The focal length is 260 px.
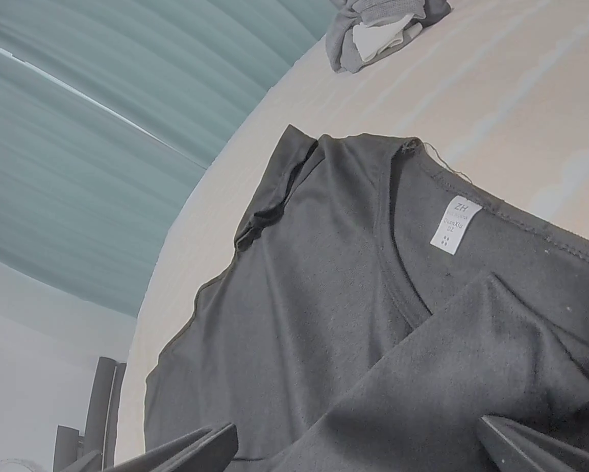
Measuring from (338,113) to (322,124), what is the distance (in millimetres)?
32

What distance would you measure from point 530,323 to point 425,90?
234 millimetres

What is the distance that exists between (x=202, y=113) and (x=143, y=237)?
1.026 metres

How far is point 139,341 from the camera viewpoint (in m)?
0.854

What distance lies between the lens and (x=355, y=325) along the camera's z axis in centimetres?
14.5

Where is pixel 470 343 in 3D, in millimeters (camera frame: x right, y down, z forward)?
(71, 42, 85)

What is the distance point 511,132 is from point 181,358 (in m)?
0.457

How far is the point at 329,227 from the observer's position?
218 millimetres

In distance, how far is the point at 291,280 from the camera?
0.220 m

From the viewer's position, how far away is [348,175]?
232mm

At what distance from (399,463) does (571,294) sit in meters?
0.099

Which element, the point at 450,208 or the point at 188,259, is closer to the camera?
the point at 450,208

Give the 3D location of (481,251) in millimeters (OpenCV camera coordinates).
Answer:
(90, 4, 109)

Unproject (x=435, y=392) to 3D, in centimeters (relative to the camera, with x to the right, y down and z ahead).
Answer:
(5.4, 6.0, 8.2)

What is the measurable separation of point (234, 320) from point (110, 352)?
8.270 feet

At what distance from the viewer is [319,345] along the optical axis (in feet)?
0.519

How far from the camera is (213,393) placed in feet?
0.789

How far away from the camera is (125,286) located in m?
2.218

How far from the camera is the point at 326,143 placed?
0.966 ft

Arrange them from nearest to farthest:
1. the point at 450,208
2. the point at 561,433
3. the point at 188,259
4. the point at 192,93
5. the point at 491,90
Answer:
the point at 561,433, the point at 450,208, the point at 491,90, the point at 188,259, the point at 192,93

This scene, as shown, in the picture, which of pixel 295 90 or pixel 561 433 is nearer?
pixel 561 433

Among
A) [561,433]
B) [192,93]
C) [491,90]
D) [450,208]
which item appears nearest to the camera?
[561,433]

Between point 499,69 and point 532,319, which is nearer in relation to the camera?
point 532,319
